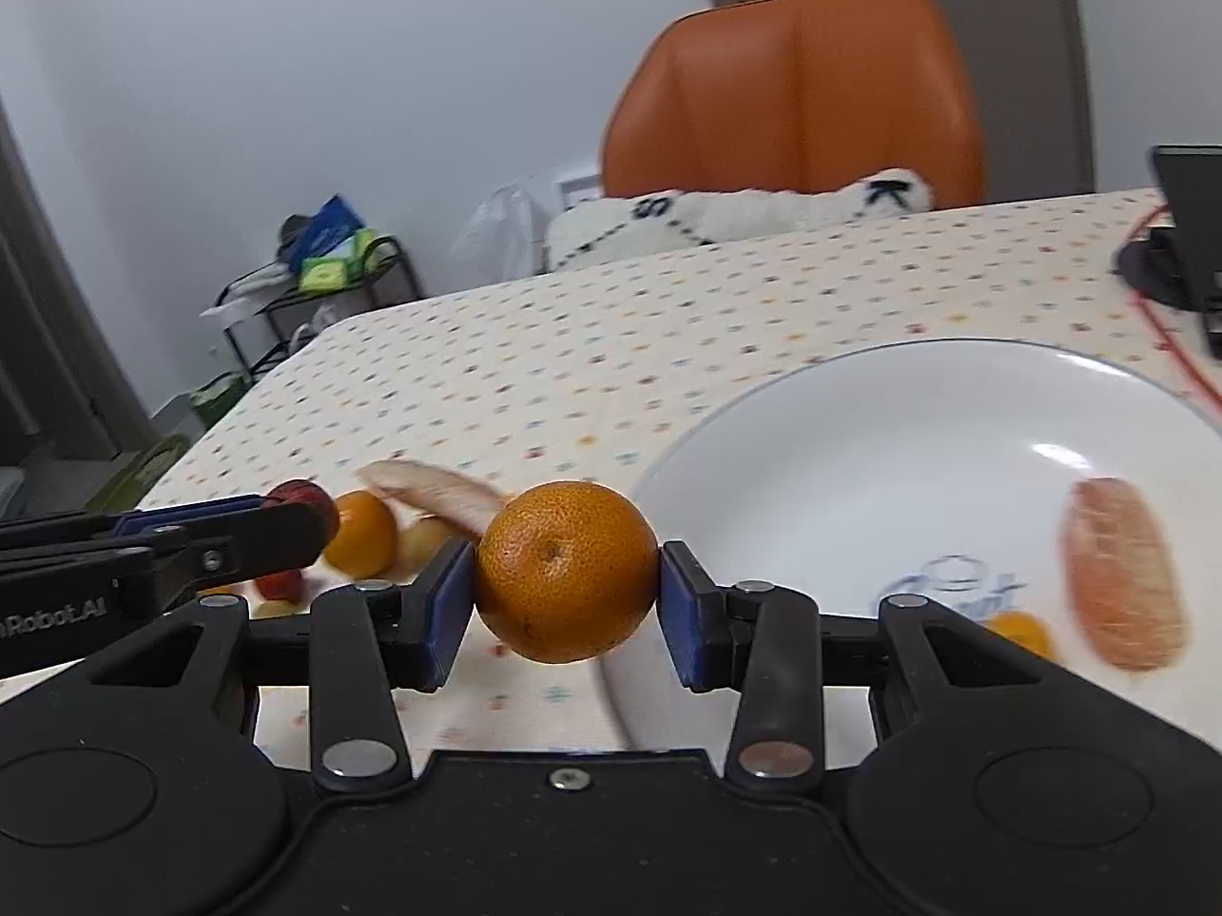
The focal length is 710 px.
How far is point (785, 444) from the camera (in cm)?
24.9
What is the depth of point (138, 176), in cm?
211.8
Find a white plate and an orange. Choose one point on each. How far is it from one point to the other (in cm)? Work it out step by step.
White plate: pixel (926, 467), depth ≈ 23.2 cm
Orange: pixel (567, 565), depth ≈ 12.4 cm
Offset across the image ≈ 12.9 cm
Depth offset = 23.2 - 12.4 = 10.8 cm
Total distance = √(offset across the image² + depth offset²) = √(12.9² + 10.8²) = 16.8 cm
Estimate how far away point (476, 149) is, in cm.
180.0
